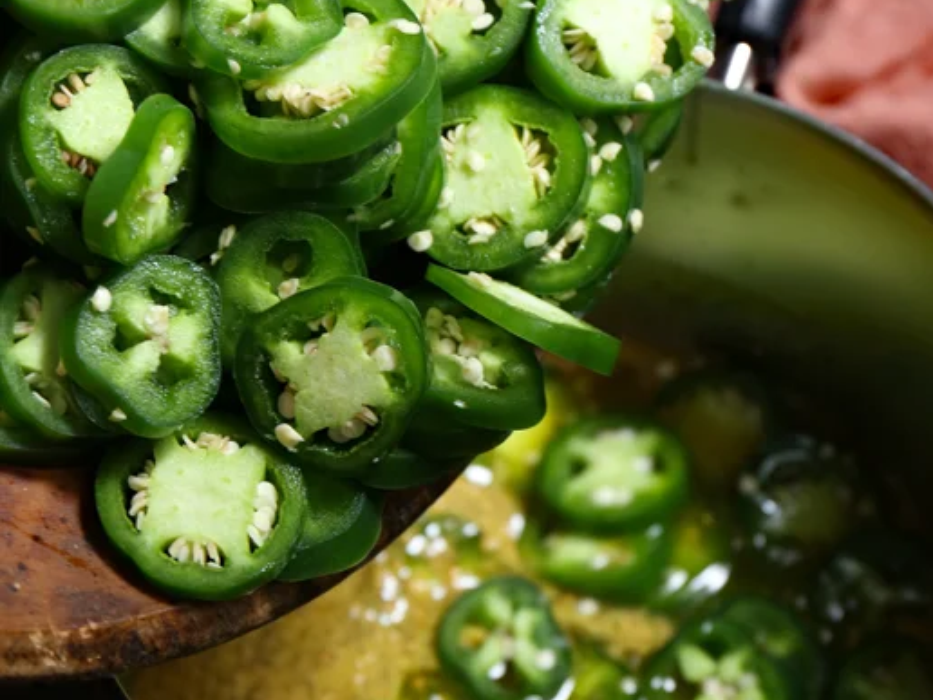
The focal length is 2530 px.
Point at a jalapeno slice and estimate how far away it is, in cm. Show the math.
Position in the image: (329, 87)
Edge pixels: (223, 141), (424, 37)
Size in the image = sqrt((424 - 223)^2 + (141 - 37)^2) = 226 px
True size ≈ 3.2 cm
Distance from the camera = focal length * true size / size in the image = 2530 * 3.2 / 226 = 35.8 cm
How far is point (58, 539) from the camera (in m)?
0.356
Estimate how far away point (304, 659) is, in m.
0.451
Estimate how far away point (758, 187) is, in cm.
45.7
